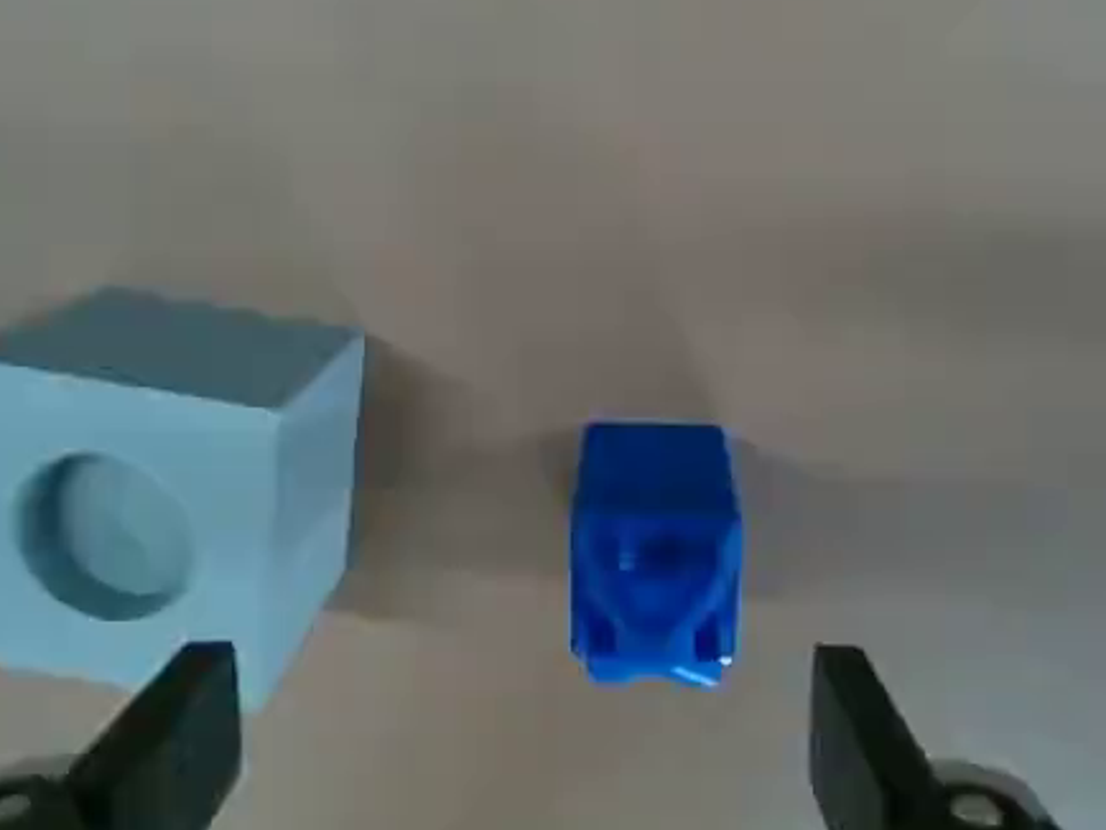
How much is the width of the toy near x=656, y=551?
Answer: I'd estimate 4.5 centimeters.
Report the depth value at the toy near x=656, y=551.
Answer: The depth is 25.6 centimeters.
